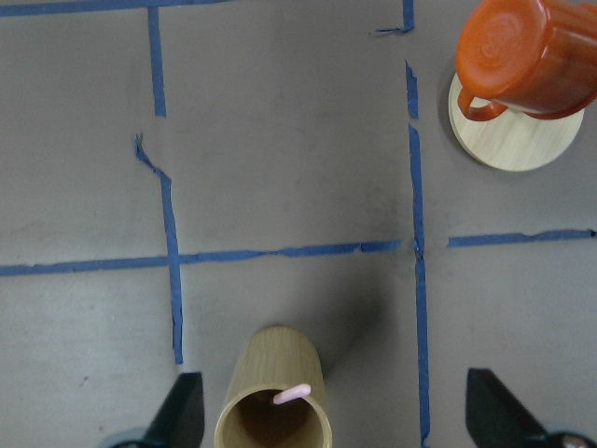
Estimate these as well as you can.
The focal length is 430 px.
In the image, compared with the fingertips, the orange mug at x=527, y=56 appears higher.
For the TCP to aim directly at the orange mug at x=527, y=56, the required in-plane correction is 5 inches to the right and 6 inches up.
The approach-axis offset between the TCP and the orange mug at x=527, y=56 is 4 inches.
